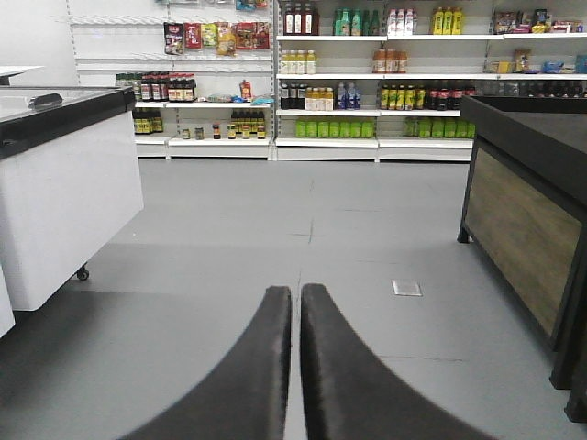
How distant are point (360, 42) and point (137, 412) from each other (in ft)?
11.351

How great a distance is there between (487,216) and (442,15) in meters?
2.285

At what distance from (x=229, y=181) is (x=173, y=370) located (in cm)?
205.5

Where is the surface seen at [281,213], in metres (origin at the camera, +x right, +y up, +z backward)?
(-0.064, -0.052, -2.818)

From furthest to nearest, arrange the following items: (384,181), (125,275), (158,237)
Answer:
(384,181), (158,237), (125,275)

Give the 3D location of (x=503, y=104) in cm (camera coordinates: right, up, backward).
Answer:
(99.7, 47.6, -214.8)

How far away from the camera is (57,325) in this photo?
172.1 cm

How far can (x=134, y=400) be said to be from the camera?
1375 mm

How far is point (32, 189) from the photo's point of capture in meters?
1.216

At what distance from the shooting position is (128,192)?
5.977ft

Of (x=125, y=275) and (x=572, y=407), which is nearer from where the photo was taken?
(x=572, y=407)

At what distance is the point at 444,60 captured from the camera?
3.938m

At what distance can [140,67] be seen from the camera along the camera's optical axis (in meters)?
4.134

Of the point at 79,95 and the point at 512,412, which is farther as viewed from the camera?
the point at 79,95

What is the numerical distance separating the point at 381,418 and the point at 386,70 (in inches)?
158.14

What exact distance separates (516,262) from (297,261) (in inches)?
37.72

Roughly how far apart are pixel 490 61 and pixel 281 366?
4.382 metres

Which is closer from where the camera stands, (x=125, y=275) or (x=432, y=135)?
(x=125, y=275)

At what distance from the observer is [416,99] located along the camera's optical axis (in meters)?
3.887

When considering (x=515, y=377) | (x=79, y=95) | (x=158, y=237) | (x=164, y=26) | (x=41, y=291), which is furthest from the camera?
(x=164, y=26)

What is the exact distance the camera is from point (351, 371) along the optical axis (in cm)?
7.7

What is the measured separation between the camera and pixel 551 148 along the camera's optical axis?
4.222 ft

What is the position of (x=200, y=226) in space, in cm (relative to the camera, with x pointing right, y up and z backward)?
(-52.2, -12.7, -260.5)
